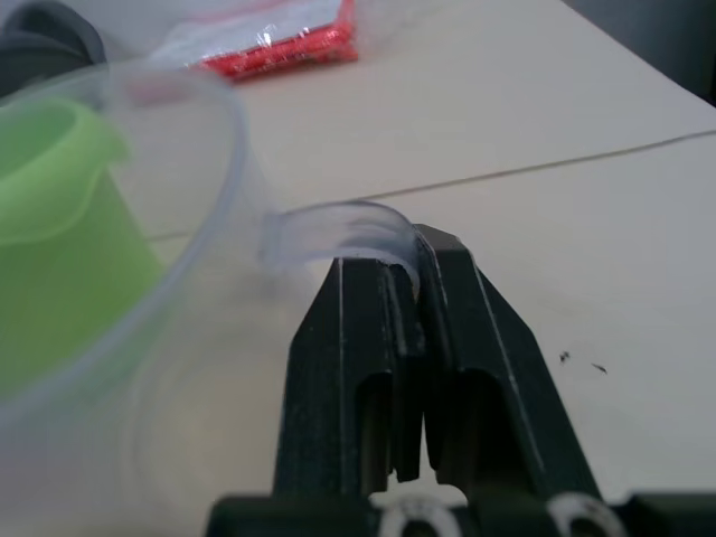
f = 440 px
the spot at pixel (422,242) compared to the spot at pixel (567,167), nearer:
The spot at pixel (422,242).
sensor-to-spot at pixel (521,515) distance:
53mm.
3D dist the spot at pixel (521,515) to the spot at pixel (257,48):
421mm.
